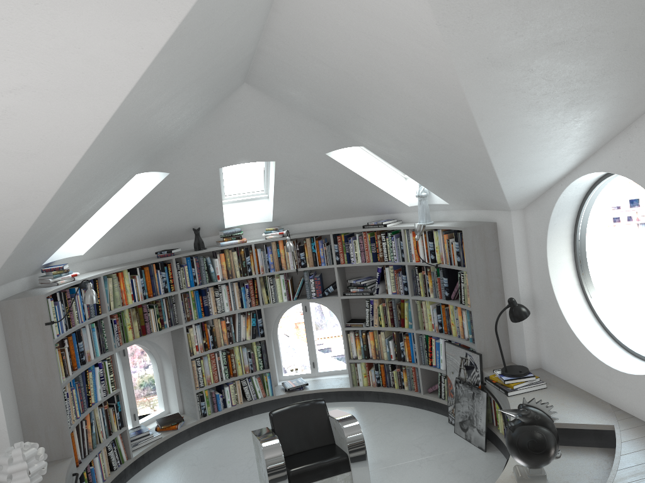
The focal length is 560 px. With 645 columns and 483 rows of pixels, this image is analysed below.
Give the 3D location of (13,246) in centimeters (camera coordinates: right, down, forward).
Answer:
(-190, 14, 343)

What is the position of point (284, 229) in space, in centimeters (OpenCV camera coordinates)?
(-47, 6, 692)

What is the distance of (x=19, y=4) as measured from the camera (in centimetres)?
170

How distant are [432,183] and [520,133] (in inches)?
74.9

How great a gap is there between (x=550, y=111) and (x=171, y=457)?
5.00 meters

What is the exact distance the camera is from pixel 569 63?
107 inches

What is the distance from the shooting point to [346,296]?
6526 mm

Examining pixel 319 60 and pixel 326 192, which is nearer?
pixel 319 60

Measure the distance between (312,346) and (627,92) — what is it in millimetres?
4954

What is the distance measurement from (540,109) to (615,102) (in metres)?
0.51

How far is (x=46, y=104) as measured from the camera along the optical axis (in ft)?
7.16

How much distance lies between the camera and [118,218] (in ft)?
17.6

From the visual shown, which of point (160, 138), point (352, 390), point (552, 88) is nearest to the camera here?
point (552, 88)

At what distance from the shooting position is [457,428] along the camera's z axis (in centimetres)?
551

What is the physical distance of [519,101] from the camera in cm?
300

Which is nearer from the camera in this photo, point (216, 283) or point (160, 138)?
point (160, 138)

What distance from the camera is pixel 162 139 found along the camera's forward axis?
405cm

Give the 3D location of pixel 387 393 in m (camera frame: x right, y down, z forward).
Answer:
(0.75, 1.95, 6.46)

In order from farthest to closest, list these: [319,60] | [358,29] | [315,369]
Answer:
[315,369] → [319,60] → [358,29]

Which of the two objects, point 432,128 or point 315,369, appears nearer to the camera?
point 432,128

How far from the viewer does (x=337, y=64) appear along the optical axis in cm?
320

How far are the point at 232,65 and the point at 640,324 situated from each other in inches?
782

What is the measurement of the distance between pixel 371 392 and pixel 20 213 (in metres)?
4.64
